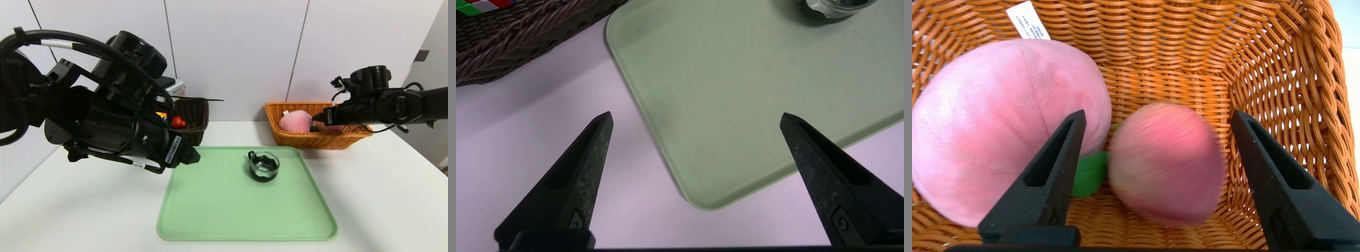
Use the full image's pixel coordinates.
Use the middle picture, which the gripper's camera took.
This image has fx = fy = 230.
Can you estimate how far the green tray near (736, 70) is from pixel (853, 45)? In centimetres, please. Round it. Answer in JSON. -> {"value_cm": 14}
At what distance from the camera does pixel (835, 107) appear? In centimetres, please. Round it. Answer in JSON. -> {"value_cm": 27}
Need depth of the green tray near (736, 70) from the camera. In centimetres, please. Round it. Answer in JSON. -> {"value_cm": 27}
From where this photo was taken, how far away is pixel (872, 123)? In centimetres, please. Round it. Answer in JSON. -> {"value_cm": 27}
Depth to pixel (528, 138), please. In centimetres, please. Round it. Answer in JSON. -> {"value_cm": 29}
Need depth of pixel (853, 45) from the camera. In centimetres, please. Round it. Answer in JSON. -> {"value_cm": 27}
